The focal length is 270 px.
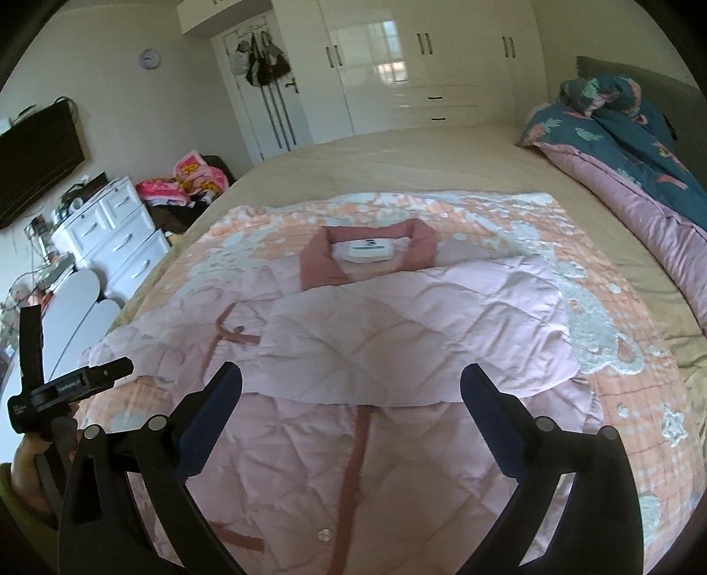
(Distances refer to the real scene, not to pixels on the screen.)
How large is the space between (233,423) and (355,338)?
172mm

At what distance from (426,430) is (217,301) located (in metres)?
0.37

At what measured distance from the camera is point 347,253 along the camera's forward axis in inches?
17.92

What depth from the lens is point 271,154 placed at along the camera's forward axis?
9.626 feet

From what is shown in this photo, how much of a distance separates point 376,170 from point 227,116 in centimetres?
273.7

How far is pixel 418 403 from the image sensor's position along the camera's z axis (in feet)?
0.75

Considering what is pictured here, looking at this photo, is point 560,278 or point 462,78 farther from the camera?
point 462,78

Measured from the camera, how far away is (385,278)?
345 mm

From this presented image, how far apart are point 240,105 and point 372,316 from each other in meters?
3.40

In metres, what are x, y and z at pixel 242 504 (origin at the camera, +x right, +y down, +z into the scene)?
(-0.104, 0.204, 0.183)

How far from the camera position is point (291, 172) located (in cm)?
105.5

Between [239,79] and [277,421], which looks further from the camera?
[239,79]

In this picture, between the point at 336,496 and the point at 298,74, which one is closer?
the point at 336,496

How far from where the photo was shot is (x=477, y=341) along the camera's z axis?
0.825ft

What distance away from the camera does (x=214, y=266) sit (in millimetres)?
571

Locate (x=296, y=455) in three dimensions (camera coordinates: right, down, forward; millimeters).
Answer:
(-54, 160, 225)

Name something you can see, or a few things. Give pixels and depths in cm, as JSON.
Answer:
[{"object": "glossy wardrobe doors", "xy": [389, 66], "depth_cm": 170.7}]

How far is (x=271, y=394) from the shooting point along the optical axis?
10.43 inches
